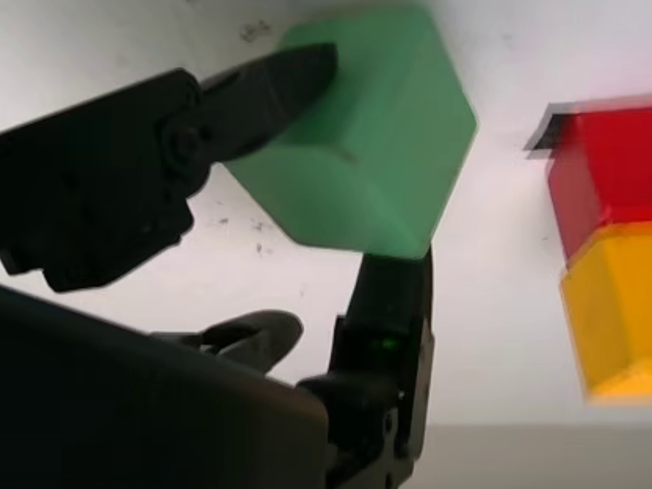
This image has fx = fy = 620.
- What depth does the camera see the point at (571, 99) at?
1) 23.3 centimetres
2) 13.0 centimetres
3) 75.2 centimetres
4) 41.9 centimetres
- 1
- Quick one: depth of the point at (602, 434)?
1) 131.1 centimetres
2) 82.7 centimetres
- 2
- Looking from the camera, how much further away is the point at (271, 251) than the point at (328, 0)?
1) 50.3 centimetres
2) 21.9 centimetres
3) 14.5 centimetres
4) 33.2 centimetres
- 3
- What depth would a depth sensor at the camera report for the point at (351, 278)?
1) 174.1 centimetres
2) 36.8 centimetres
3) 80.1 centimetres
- 2
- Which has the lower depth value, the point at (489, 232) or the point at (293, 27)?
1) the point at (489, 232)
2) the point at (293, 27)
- 2
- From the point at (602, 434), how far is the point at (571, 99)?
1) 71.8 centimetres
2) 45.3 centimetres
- 1
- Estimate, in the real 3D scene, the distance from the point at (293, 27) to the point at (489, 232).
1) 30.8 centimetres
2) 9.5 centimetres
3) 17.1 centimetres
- 3
